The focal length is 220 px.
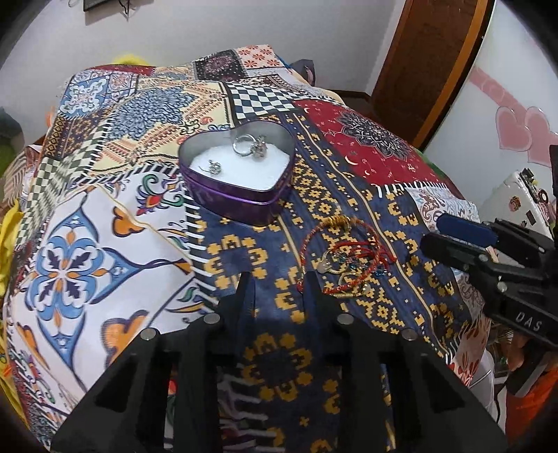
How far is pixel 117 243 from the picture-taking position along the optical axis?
116 millimetres

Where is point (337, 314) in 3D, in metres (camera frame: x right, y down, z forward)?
(0.023, 0.036, 0.078)

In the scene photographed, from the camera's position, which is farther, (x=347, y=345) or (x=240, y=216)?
(x=240, y=216)

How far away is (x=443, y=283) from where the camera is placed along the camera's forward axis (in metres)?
0.14

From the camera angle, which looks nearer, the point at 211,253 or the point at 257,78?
the point at 211,253

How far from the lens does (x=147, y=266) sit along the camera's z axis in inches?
4.28

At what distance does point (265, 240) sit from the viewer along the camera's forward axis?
151mm

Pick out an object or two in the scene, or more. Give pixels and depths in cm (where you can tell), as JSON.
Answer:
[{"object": "wooden door", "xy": [429, 63]}, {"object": "purple heart-shaped tin", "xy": [241, 200], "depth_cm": 14.0}]

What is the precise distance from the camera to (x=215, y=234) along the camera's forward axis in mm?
149

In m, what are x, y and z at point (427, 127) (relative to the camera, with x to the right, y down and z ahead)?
(0.782, -0.519, 0.851)

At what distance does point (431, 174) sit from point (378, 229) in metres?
0.16

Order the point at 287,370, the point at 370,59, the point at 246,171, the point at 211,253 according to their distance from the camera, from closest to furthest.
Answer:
the point at 287,370
the point at 211,253
the point at 246,171
the point at 370,59

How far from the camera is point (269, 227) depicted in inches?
6.22

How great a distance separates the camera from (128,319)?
79 mm

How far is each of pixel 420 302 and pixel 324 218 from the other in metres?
0.10

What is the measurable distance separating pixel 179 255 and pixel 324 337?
102 mm

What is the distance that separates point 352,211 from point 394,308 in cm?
8.2

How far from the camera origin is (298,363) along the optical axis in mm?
99
